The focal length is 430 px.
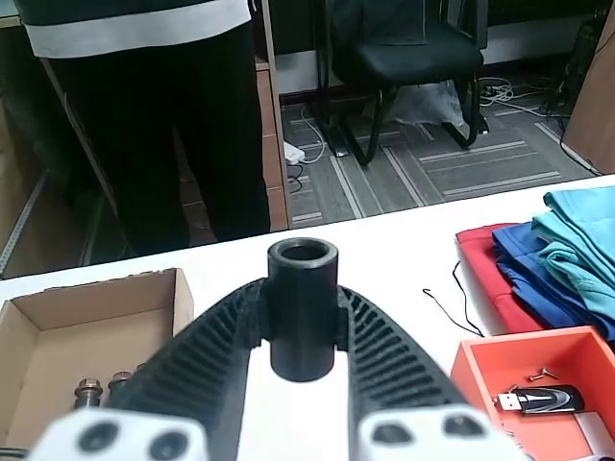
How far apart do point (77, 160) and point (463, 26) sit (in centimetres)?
152.2

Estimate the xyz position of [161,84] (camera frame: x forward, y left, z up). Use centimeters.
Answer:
(77.1, 27.4, 26.1)

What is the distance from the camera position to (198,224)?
1.275 metres

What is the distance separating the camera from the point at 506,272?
396 mm

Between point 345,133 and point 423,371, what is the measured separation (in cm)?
174.2

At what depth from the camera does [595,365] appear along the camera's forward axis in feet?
1.024

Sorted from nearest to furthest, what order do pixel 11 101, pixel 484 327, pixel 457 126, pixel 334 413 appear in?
pixel 334 413 → pixel 484 327 → pixel 11 101 → pixel 457 126

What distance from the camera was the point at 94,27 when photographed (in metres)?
0.630

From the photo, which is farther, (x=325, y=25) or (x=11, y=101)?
(x=325, y=25)

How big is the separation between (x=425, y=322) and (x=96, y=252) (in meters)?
1.423

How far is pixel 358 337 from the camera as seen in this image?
0.112 metres

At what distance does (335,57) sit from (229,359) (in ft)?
5.645

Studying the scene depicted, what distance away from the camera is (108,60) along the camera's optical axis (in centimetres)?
70.3

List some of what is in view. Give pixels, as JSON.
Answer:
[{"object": "black sleeve", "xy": [301, 264]}, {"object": "orange tray", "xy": [480, 366]}]

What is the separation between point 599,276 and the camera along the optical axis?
0.333 m

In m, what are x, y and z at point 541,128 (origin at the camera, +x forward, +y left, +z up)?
(1.723, -0.891, 0.406)

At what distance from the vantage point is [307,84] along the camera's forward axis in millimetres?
1858

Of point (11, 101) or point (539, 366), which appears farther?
point (11, 101)
